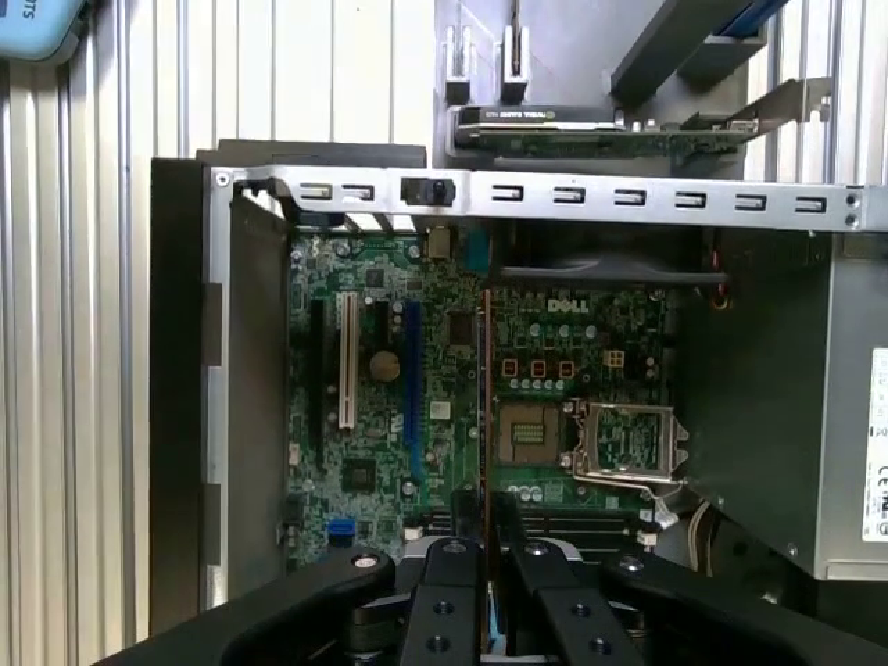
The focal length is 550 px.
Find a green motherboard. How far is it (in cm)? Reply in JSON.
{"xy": [386, 315], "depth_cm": 35.3}
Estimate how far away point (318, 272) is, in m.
0.354
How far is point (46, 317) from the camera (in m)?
0.370
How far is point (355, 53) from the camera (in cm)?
36.2
